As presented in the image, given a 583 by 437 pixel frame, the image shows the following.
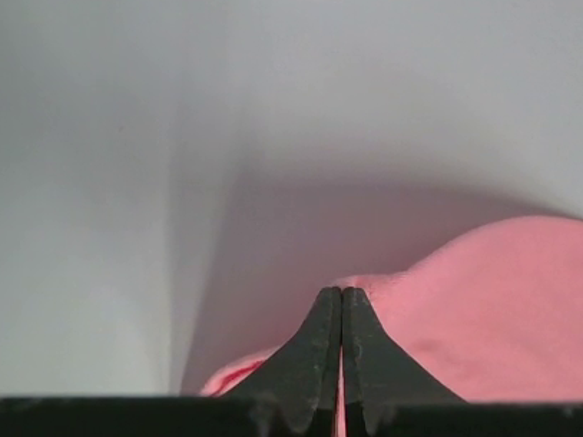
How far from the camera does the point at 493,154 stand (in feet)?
0.81

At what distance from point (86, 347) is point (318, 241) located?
0.308 feet

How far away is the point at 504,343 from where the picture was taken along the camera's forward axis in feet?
0.90

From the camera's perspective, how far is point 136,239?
203 mm

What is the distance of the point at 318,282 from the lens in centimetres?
23.0

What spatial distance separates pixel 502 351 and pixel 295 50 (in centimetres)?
18.0

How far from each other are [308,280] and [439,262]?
0.06 metres

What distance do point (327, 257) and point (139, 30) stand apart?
10.8 centimetres

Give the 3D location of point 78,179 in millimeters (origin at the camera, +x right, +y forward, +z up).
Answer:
(-70, 192, 13)

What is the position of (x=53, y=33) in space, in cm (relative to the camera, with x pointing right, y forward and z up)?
(-7.3, 18.1, 5.7)

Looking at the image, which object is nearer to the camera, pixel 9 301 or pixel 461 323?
pixel 9 301

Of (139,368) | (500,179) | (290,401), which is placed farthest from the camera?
(500,179)

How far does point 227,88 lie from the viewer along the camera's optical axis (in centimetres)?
20.2

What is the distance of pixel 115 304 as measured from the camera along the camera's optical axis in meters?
0.20

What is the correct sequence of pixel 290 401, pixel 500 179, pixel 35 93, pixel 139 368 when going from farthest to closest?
pixel 500 179
pixel 139 368
pixel 35 93
pixel 290 401

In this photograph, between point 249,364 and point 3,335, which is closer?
point 3,335

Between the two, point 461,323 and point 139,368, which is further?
point 461,323

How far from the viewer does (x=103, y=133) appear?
0.630 ft

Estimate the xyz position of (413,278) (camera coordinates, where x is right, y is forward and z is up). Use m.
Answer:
(0.055, 0.245, -0.027)

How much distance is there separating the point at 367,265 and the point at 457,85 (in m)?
0.09

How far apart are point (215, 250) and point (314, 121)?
0.06 meters

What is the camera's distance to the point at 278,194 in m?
0.22

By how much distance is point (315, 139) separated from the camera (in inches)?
8.54
